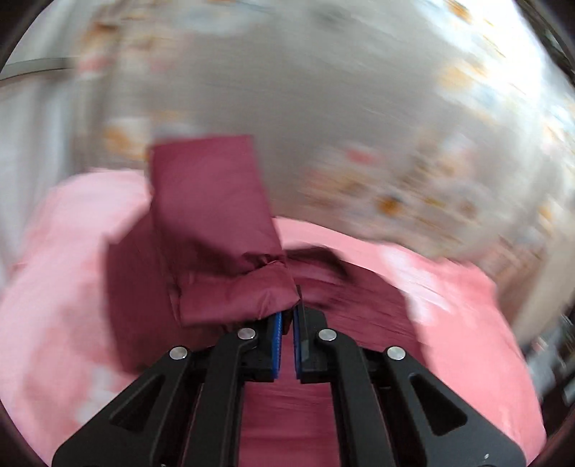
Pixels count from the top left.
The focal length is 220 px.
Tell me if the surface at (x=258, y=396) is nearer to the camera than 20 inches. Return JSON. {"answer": true}
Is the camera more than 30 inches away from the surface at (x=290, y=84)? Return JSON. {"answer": false}
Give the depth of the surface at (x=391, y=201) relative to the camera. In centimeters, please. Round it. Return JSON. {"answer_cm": 56}
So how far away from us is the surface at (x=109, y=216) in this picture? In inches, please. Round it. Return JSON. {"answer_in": 15}
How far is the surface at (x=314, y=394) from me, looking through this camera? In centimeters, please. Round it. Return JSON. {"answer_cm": 25}
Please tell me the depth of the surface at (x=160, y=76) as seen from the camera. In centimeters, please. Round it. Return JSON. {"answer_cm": 33}
